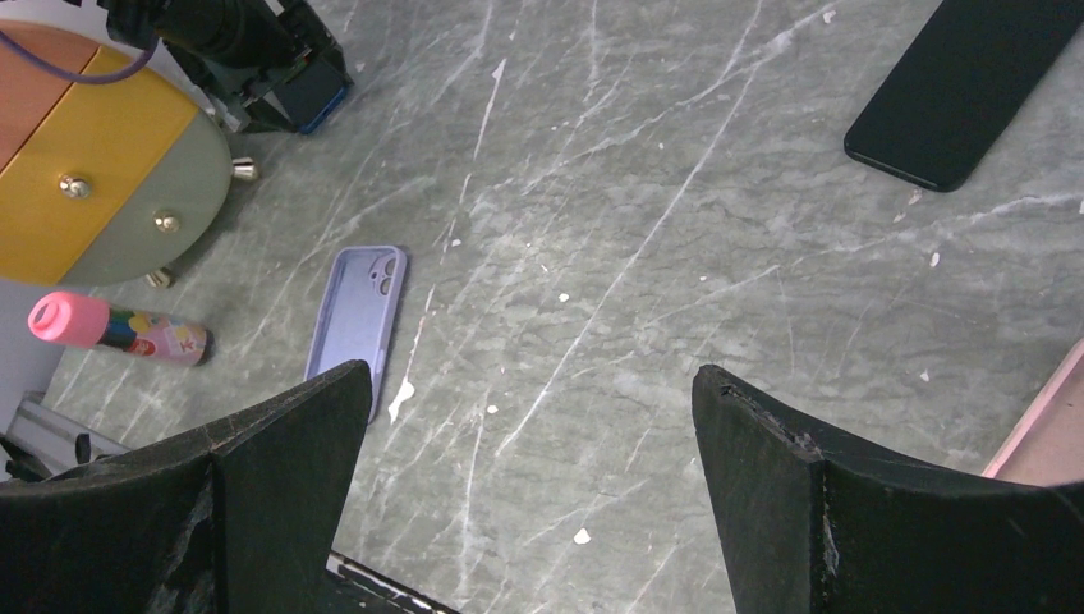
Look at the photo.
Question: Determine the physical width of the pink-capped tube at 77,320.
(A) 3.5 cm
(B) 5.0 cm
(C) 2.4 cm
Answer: (A) 3.5 cm

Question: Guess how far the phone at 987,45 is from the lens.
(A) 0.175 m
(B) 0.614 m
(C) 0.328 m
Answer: (C) 0.328 m

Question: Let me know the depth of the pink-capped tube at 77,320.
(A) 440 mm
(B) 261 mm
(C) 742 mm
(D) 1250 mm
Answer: (A) 440 mm

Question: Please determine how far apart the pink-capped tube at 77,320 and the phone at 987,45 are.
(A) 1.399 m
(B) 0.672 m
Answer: (B) 0.672 m

